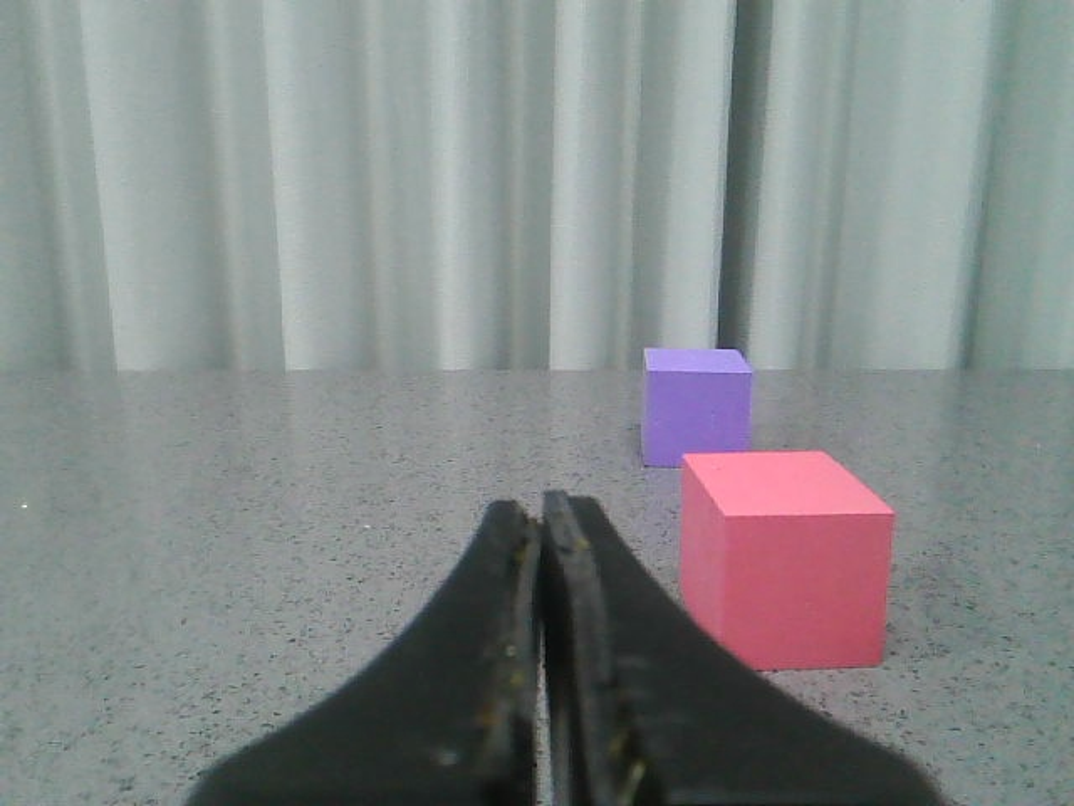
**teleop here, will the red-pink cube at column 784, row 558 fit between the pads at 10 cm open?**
yes

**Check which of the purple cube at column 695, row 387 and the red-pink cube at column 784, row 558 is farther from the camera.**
It would be the purple cube.

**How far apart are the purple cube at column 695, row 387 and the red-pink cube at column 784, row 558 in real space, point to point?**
I get 19.8 cm.

